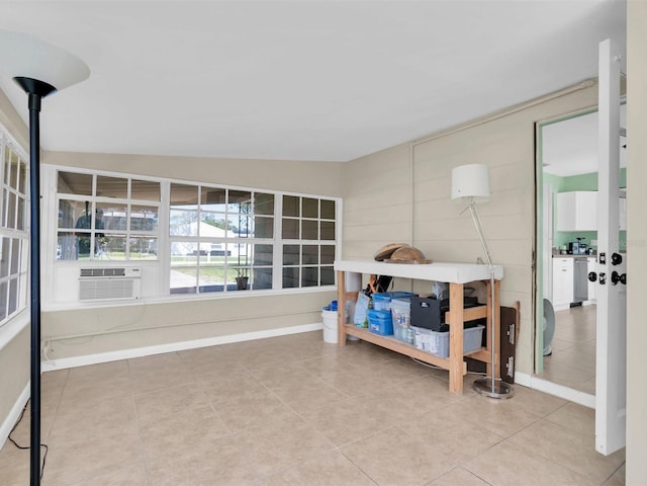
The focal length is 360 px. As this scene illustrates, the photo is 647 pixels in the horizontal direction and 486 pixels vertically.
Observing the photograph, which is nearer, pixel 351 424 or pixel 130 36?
pixel 130 36

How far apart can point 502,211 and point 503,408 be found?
1679mm

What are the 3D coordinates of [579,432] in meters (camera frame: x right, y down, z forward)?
(1.66, 1.23, 2.33)

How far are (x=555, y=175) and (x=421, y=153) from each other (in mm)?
4330

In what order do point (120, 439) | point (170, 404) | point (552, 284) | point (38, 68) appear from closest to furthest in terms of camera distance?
1. point (38, 68)
2. point (120, 439)
3. point (170, 404)
4. point (552, 284)

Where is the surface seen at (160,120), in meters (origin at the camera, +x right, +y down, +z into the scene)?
(-1.34, -1.00, 2.95)

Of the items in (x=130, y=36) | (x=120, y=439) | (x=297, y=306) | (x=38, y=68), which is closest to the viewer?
(x=38, y=68)

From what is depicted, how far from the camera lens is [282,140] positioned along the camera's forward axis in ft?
12.7

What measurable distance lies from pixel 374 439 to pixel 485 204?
237 cm

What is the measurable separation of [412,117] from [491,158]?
84 centimetres

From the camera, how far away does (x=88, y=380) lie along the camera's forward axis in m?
3.19

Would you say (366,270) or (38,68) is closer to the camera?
(38,68)

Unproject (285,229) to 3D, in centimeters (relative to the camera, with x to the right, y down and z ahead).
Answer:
(-53, -19, 502)

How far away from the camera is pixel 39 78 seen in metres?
1.44

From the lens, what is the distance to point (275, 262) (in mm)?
4914

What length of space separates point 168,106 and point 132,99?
258mm

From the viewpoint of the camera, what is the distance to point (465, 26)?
1938 millimetres

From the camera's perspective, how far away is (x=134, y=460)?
2.02 metres

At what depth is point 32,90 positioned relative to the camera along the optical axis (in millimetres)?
1466

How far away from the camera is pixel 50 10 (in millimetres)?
1531

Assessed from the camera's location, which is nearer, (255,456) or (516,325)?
(255,456)

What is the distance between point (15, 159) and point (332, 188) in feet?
11.7

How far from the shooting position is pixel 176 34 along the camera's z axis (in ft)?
5.86
